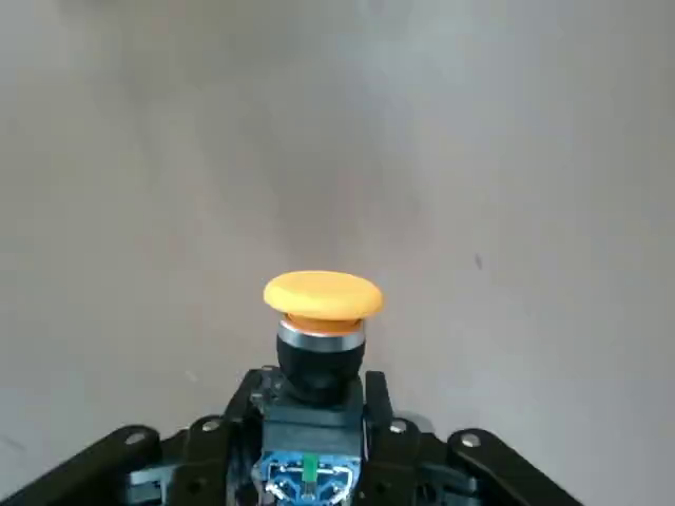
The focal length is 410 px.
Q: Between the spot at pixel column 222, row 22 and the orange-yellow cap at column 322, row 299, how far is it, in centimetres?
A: 24.4 centimetres.
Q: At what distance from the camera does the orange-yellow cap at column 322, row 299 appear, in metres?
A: 0.124 metres.
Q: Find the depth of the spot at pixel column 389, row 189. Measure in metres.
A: 0.267 metres.
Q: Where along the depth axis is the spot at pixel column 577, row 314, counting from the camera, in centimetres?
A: 25.3 centimetres.
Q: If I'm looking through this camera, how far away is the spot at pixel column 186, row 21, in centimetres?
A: 28.2 centimetres.
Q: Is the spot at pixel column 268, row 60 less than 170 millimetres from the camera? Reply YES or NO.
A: NO.
